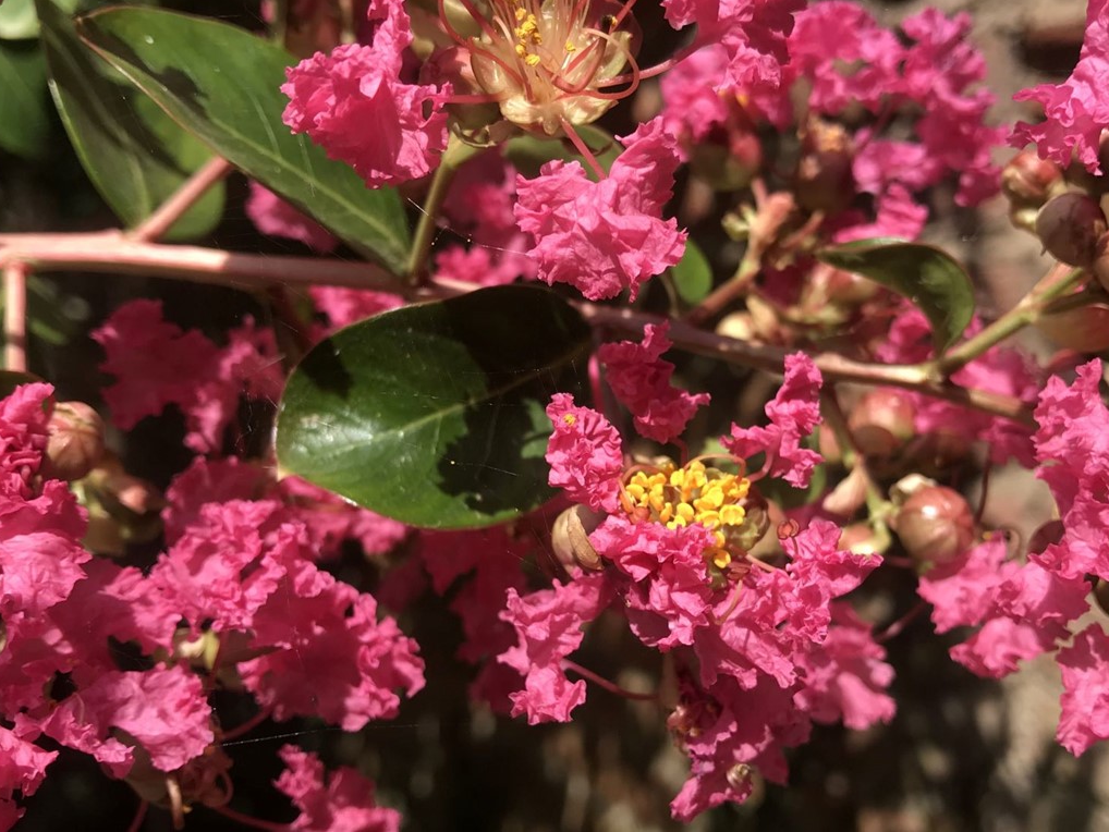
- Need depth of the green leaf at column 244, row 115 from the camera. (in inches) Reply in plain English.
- The z-distance from the camera to the green leaf at column 244, row 115 is 6.1 in.
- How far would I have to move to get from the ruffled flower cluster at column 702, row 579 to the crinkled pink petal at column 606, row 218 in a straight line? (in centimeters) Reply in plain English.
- From the ruffled flower cluster at column 702, row 579 to the crinkled pink petal at column 606, row 218 it is 3.6 cm.
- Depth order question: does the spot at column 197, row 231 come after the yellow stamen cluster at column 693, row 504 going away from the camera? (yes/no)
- Yes
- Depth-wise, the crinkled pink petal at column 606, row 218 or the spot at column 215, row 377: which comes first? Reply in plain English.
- Looking at the crinkled pink petal at column 606, row 218 and the spot at column 215, row 377, the camera sits closer to the crinkled pink petal at column 606, row 218.
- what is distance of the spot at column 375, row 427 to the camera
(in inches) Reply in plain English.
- Looking through the camera, the spot at column 375, row 427 is about 5.8 in away.
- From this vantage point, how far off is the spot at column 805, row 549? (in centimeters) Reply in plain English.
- From where the picture was taken, the spot at column 805, row 549 is about 14.4 cm away.
